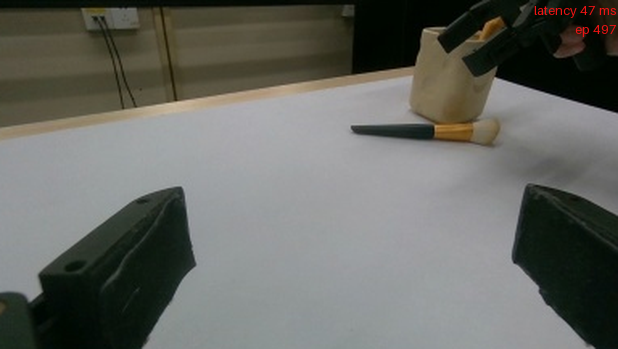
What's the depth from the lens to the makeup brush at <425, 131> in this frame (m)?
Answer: 0.410
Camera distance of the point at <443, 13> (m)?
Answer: 1.259
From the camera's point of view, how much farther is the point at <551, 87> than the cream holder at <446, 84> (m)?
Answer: 0.510
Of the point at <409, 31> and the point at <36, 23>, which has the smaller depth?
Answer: point at <36, 23>
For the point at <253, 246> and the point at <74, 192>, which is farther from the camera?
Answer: point at <74, 192>
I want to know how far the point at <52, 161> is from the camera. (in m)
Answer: 0.338
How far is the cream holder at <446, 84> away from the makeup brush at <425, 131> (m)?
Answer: 0.069
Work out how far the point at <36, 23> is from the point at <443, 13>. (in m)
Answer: 1.378
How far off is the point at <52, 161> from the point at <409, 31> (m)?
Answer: 1.394
